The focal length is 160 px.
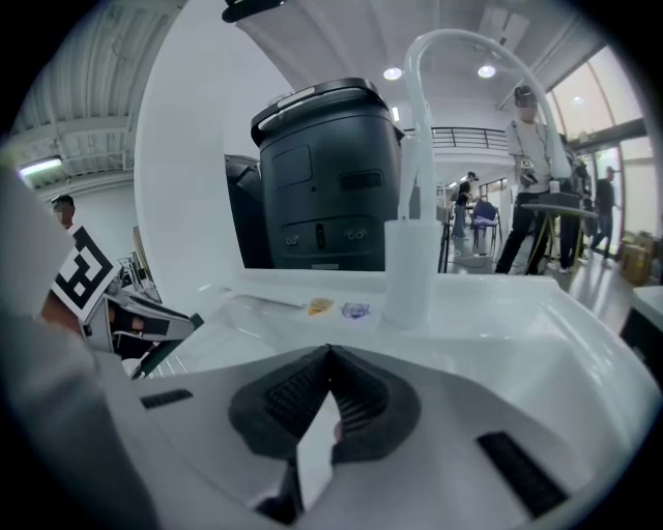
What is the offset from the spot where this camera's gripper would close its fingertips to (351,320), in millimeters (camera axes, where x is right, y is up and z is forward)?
(31, -14, 82)

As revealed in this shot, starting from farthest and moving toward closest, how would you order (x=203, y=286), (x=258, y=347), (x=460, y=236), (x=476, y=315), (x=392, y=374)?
(x=460, y=236) → (x=203, y=286) → (x=258, y=347) → (x=476, y=315) → (x=392, y=374)

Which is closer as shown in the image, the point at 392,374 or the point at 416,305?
the point at 392,374

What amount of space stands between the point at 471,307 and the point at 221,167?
24.89 inches

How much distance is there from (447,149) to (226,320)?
6.491m

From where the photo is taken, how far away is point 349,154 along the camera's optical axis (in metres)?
0.399

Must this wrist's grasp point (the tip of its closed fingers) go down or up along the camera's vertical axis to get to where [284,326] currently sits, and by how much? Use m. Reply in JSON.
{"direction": "down", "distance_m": 0.035}

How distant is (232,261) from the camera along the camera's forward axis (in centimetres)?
41.9

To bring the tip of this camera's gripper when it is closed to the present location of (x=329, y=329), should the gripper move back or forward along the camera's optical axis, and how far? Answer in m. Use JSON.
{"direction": "forward", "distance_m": 0.078}

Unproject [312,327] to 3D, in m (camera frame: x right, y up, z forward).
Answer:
(-0.027, -0.079, 0.196)

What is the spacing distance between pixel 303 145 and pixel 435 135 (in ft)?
20.085

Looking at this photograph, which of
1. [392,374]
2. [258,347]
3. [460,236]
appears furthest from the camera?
[460,236]

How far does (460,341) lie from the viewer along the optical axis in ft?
0.406

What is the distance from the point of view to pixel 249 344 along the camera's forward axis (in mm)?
249

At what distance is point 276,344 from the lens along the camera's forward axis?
0.233m

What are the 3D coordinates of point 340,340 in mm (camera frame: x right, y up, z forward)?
(9, -88, 179)

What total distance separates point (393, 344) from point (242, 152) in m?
1.153

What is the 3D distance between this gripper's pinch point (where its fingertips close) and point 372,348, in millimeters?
85

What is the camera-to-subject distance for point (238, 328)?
0.912 ft

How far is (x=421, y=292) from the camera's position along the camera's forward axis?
140mm

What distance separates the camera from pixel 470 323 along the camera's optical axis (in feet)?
0.440

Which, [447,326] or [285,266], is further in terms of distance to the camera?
[285,266]

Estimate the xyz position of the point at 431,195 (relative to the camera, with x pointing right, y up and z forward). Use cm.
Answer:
(8.9, 6.5, 12.0)

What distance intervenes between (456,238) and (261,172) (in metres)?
3.885

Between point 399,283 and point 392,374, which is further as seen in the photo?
point 399,283

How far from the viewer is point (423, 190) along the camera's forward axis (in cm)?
12.2

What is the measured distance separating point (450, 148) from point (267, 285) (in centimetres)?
643.0
